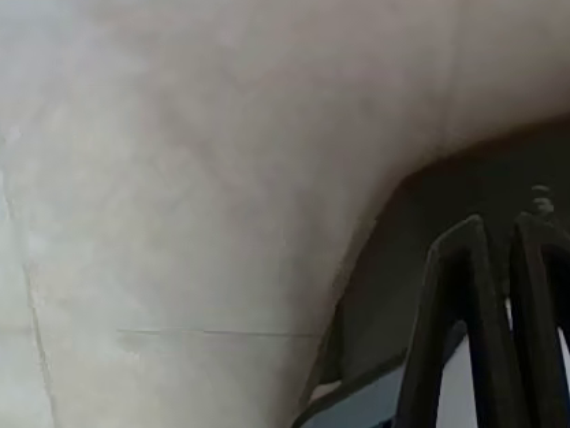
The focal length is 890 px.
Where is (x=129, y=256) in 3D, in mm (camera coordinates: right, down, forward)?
(-112, 32, 681)

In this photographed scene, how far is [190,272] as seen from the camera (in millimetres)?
689

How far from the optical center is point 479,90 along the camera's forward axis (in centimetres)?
59.7

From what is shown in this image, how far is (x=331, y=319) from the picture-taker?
2.333 feet

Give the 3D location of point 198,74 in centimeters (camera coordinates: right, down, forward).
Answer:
(-5.3, -8.8, 59.6)

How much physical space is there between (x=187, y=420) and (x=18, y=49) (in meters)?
0.348

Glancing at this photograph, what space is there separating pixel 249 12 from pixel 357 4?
0.220ft

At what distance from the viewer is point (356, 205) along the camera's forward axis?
650 mm

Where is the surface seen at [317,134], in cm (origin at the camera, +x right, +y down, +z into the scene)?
(2.4, -5.3, 61.8)

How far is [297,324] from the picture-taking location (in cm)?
71.4

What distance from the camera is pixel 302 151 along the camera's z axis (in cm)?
62.7

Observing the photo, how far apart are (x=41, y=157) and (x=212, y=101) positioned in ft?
0.406

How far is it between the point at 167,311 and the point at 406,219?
215 millimetres

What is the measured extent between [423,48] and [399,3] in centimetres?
3.4

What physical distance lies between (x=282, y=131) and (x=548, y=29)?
19.0 centimetres

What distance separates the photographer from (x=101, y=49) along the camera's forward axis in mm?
588

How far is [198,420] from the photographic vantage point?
0.780 meters

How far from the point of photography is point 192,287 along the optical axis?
698 millimetres
